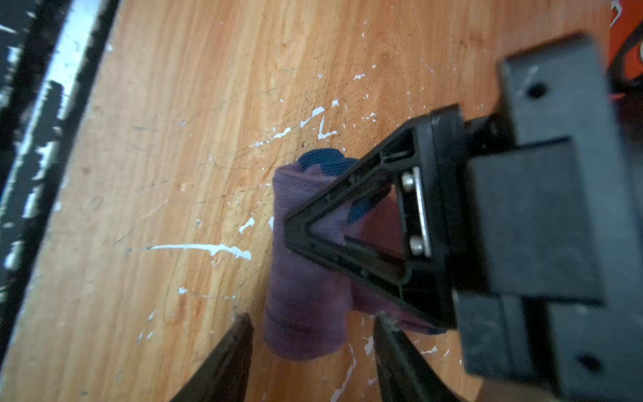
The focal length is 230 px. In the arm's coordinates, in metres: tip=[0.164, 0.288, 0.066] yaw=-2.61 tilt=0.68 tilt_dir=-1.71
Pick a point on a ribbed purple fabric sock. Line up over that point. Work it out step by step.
Ribbed purple fabric sock: pixel (313, 295)
Going straight down, the gripper lands at: (292, 303)
Offset right in the picture ≈ 0.010 m
Offset up in the picture ≈ 0.003 m
Picture right, in the arm's axes = (cos(yaw), sin(yaw)) = (cos(-2.61), sin(-2.61)) = (-0.862, -0.507)
Picture up, in the arm's axes = (-sin(yaw), cos(yaw)) = (0.507, -0.862)
Move = offset right * picture right + offset up * picture up = 0.010 * (-0.862, -0.507) + 0.003 * (0.507, -0.862) = (-0.007, -0.008) m
New position = tip + move = (0.164, 0.288) + (-0.007, -0.008) = (0.157, 0.280) m
Distance to move = sqrt((-0.007)^2 + (-0.008)^2) = 0.011 m
Lined up to begin with (within 0.02 m)? 0.011 < 0.02, so yes
